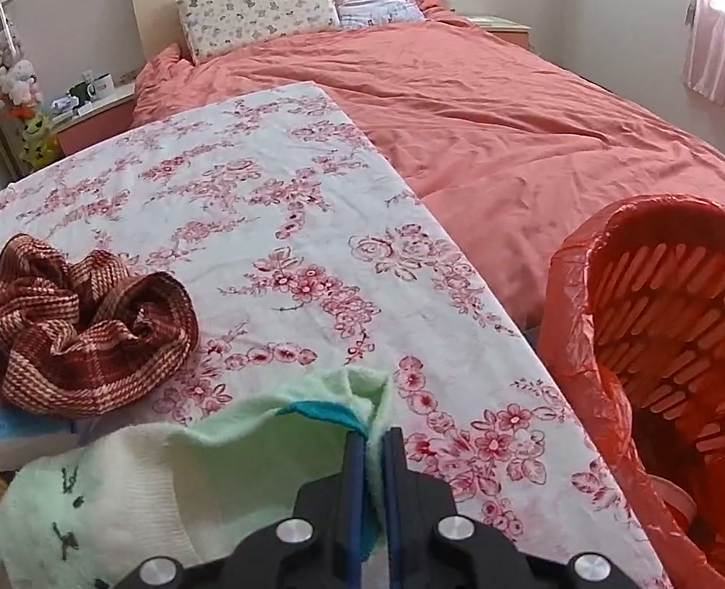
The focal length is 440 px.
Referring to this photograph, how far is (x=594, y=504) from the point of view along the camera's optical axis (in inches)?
4.29

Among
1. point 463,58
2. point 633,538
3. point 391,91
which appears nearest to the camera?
point 633,538

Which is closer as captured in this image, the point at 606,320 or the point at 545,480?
the point at 545,480

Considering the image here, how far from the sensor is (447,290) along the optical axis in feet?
0.581

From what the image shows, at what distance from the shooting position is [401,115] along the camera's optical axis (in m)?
0.972

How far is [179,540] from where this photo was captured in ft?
0.318

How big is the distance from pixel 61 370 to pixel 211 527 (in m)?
0.068

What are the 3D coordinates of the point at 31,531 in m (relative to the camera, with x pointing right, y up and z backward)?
(-0.096, -0.064, -0.085)

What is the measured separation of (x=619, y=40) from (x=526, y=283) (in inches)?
104.12

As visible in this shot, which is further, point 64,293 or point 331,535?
point 64,293

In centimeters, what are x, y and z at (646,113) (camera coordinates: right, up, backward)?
(83.3, 56.5, -103.0)

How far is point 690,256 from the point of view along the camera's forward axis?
0.253m

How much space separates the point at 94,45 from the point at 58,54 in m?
0.195

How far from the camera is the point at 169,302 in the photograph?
0.157 m

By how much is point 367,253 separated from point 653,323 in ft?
0.832

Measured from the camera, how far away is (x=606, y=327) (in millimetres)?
290

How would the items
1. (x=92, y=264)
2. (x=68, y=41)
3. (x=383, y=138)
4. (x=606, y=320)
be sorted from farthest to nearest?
(x=68, y=41) > (x=383, y=138) > (x=606, y=320) > (x=92, y=264)

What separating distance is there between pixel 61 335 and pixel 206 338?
6.0 centimetres

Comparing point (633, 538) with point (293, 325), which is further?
point (293, 325)

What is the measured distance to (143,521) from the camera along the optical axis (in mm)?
96

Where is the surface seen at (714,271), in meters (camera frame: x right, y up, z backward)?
(0.263, 0.025, -0.252)

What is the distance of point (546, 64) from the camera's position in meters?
1.339

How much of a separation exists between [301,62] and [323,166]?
4.546 feet
